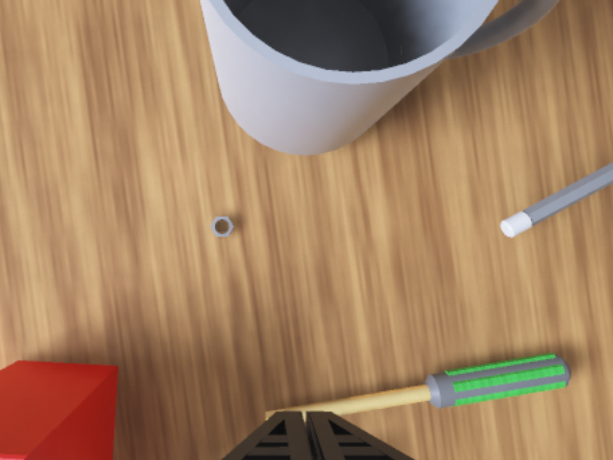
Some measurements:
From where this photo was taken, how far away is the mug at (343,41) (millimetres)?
239

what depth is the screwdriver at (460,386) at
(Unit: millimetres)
231

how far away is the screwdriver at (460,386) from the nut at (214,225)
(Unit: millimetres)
135

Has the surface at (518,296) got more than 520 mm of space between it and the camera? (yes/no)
no

